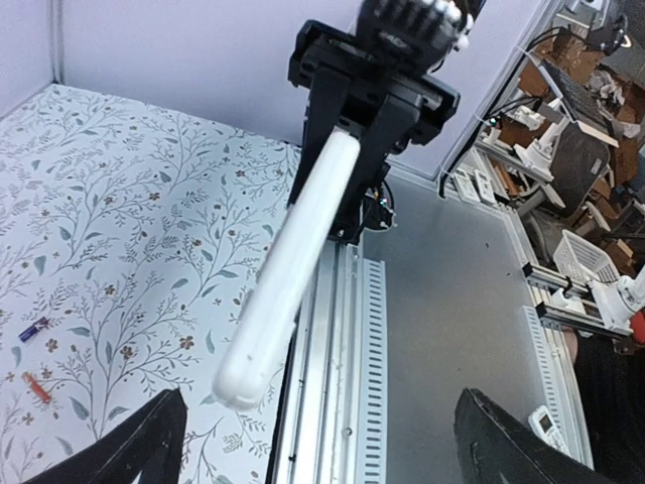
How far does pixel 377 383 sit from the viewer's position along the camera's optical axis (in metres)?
0.415

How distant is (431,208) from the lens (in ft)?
2.389

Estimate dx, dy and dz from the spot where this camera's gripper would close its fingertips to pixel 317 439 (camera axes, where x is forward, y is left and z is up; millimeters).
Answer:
(251, 2, -176)

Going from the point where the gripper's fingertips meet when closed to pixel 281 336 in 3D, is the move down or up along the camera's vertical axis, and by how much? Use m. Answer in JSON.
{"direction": "up", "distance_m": 0.021}

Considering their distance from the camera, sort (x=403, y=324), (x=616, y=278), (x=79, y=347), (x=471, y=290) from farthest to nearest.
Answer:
(x=616, y=278) > (x=471, y=290) > (x=403, y=324) > (x=79, y=347)

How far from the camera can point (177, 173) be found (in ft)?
1.800

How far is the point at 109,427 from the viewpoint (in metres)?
0.275

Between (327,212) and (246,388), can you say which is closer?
(246,388)

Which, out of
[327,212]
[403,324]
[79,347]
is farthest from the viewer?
[403,324]

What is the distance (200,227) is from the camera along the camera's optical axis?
492 mm

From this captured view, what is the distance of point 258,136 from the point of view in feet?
2.283

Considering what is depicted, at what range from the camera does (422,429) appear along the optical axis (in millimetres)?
385

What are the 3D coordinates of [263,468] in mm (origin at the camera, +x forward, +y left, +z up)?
(304, 59, -245)

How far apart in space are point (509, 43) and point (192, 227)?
0.688 m

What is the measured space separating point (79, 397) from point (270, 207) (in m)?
0.405

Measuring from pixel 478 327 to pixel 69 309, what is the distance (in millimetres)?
615

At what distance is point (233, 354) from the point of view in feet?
0.332

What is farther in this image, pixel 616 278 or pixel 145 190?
pixel 616 278

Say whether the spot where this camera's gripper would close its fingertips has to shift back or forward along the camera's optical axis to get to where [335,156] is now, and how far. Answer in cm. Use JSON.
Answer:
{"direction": "forward", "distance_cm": 6.0}

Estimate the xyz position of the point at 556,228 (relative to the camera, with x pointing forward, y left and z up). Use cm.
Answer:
(156.0, -128.4, 4.4)

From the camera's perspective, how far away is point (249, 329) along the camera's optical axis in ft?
0.347

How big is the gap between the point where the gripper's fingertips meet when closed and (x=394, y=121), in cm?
14.4

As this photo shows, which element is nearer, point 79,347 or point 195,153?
point 79,347

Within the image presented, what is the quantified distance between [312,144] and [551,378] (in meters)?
0.633

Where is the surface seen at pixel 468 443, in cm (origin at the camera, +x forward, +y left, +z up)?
(8.3, -4.4, -6.1)

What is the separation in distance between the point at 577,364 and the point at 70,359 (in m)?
0.922

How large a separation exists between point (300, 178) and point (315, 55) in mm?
69
